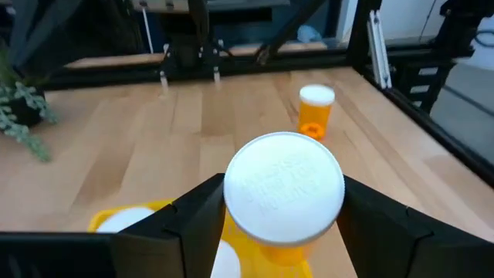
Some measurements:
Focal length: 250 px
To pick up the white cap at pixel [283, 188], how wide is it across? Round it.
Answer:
Maybe 0.04 m.
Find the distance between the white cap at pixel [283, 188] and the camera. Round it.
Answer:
It's 0.09 m away.
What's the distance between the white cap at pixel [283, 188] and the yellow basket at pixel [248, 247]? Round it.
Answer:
Close to 0.16 m.
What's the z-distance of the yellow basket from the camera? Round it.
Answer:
About 0.23 m.
